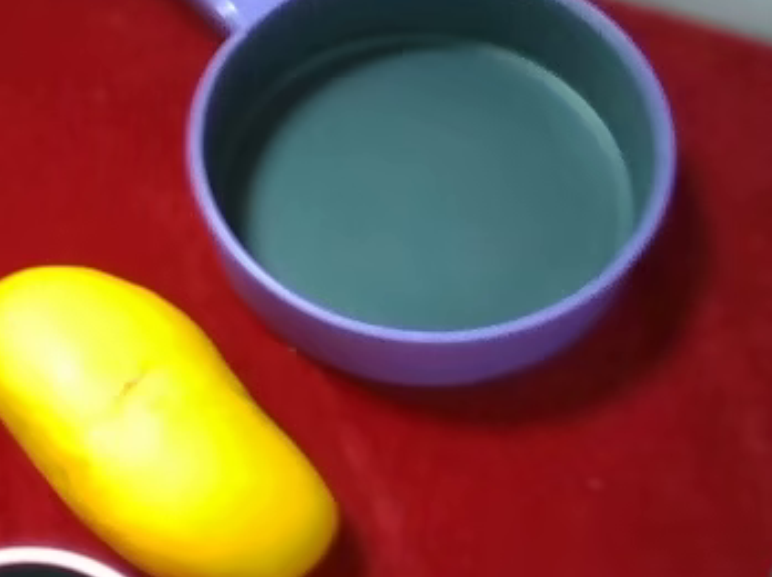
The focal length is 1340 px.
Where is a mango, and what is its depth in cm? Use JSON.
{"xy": [109, 385], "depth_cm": 36.1}
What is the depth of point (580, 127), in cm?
45.2
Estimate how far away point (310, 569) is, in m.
0.370
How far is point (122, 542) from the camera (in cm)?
36.0
